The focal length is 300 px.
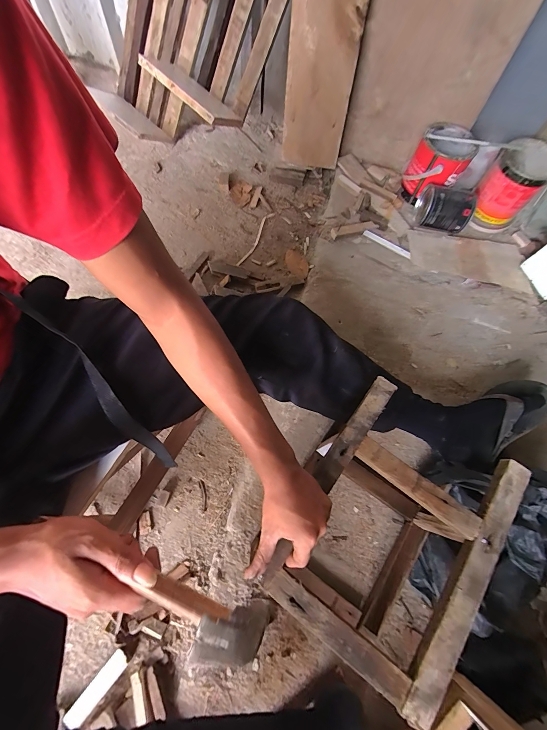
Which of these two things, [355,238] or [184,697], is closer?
[184,697]

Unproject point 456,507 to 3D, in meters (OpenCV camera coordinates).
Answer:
(0.251, 0.196, 0.407)

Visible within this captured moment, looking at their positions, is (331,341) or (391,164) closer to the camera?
(331,341)

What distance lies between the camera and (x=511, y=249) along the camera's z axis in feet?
2.97

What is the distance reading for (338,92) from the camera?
803 mm

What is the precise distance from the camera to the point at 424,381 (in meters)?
0.72

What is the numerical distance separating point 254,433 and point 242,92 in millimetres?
1015

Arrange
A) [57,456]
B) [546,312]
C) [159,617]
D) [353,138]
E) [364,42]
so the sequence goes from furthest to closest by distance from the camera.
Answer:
[353,138], [546,312], [364,42], [159,617], [57,456]

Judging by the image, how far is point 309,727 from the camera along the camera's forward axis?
0.41 m

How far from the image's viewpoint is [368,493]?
0.61 metres

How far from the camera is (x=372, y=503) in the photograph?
0.61 metres

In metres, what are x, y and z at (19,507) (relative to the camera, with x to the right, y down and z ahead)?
(-0.284, 0.159, 0.332)

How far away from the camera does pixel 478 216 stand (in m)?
0.94

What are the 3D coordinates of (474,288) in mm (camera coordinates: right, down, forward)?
(568, -217, 838)

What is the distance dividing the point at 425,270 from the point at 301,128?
1.869ft

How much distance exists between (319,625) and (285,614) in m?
0.22

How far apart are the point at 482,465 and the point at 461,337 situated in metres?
0.34

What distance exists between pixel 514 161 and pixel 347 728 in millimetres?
1302

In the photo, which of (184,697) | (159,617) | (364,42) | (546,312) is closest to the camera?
(184,697)

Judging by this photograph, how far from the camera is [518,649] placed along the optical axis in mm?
473

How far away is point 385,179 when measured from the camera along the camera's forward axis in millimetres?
971

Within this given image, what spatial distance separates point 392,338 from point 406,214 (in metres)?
0.44

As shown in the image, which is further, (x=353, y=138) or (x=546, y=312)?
(x=353, y=138)
